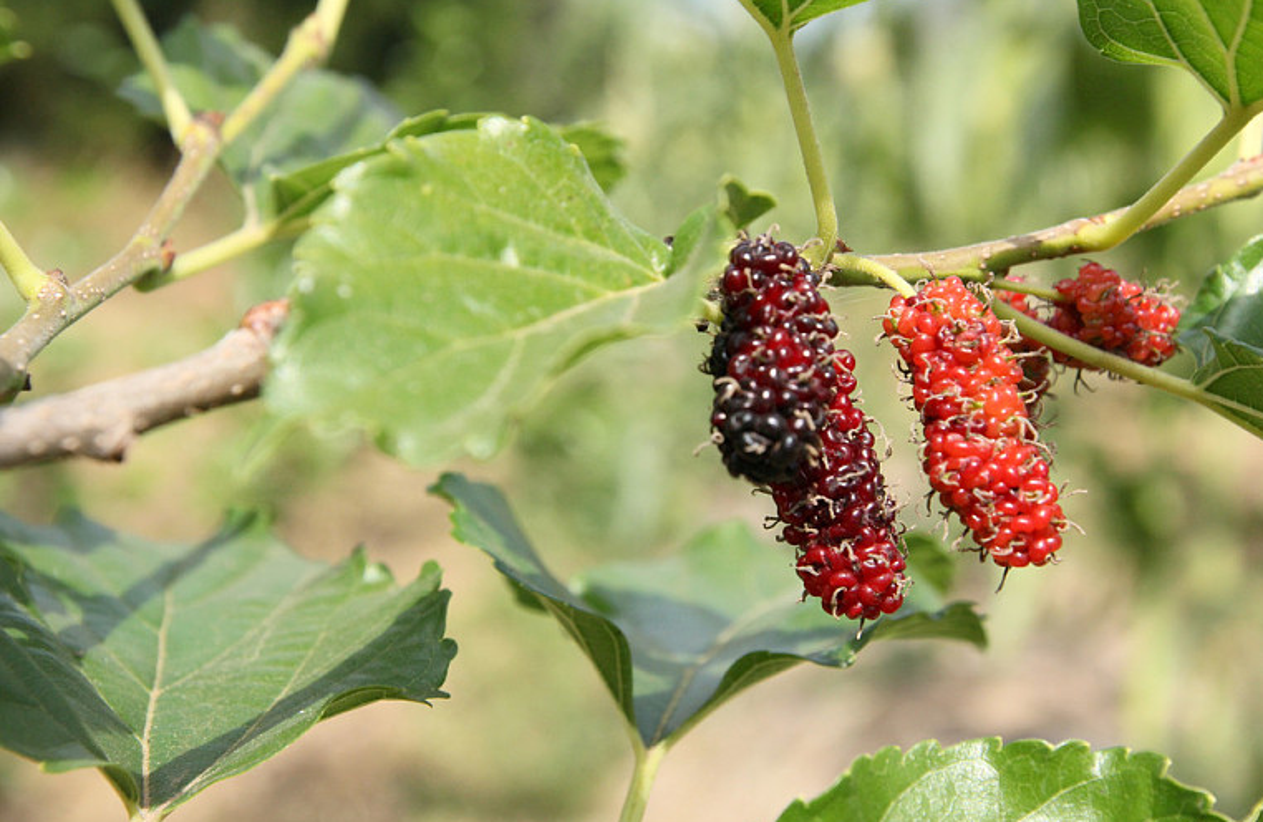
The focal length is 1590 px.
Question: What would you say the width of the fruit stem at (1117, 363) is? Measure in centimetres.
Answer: 0.2

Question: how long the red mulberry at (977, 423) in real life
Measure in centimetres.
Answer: 2.8

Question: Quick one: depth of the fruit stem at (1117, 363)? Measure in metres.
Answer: 0.155

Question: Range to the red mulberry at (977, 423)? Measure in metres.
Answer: 0.147

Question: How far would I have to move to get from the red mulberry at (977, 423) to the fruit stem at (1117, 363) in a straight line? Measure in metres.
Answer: 0.019

